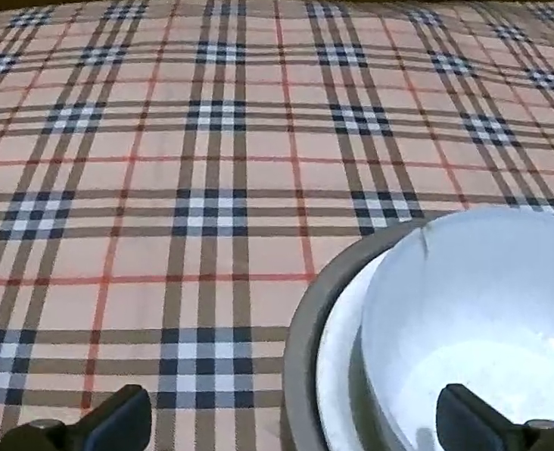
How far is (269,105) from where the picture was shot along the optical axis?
14.84 inches

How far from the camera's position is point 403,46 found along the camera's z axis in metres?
0.461

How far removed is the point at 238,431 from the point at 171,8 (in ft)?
1.393

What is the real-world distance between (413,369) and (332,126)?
0.226 metres

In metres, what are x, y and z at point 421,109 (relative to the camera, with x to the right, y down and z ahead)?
(0.103, -0.084, 0.391)

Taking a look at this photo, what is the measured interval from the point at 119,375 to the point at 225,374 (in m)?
0.043

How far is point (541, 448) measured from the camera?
0.081 m

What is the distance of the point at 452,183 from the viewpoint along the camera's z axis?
1.070 ft

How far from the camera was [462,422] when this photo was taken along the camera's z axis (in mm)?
115

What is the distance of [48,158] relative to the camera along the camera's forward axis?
0.325 meters

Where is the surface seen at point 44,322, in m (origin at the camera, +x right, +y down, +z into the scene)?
(-0.105, 0.042, 0.236)

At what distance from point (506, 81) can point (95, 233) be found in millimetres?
357

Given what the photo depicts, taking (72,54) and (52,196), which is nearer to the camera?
(52,196)

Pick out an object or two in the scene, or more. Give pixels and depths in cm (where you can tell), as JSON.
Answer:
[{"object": "white plate", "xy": [341, 377]}, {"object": "white bowl", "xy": [525, 309], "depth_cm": 17.7}, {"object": "wide steel plate", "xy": [307, 355]}, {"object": "bench", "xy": [222, 142], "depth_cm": 34.2}]

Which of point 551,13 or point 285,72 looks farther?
point 551,13

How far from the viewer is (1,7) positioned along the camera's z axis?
2.154 feet

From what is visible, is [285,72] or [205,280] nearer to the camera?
[205,280]

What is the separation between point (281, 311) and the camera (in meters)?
0.246
